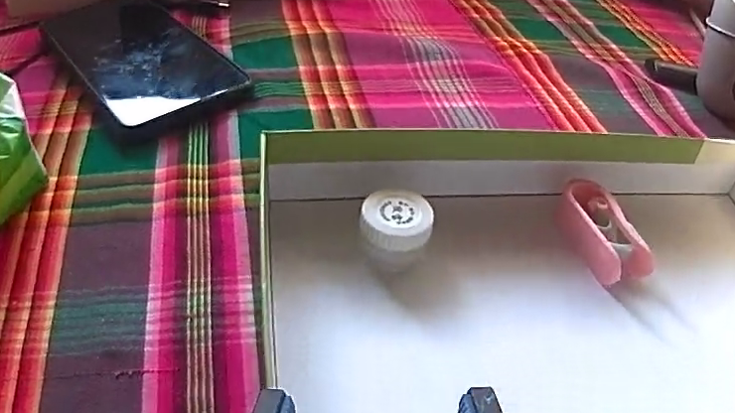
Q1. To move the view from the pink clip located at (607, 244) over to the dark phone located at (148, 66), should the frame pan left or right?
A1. Left.

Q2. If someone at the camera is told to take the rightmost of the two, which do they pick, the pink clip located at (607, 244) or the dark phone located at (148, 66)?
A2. The pink clip.

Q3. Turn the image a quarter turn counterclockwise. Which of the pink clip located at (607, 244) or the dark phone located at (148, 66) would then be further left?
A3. The dark phone.

